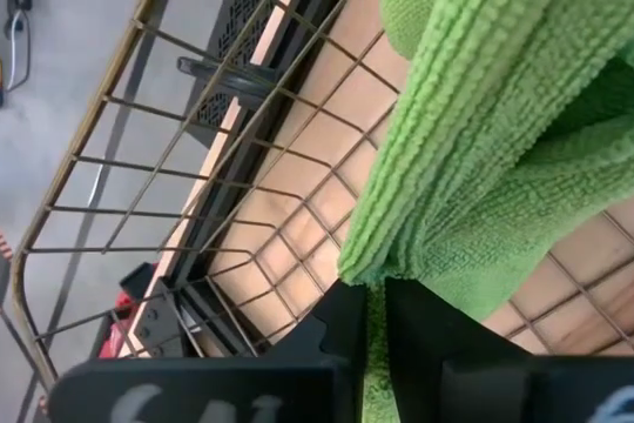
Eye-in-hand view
Laterally, the green towel near (551, 109) lies away from the gripper tips by 3 cm right.
The gripper's vertical error to the green towel near (551, 109), expressed in its own frame, is 5 cm up.
